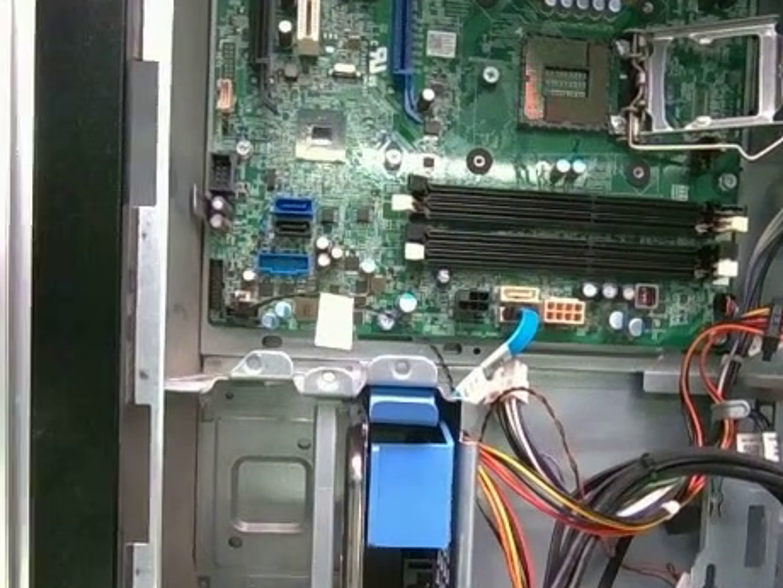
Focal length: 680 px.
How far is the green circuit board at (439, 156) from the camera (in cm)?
31.9
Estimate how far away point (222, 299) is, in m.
0.30
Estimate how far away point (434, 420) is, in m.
0.17
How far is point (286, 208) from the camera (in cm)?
30.0
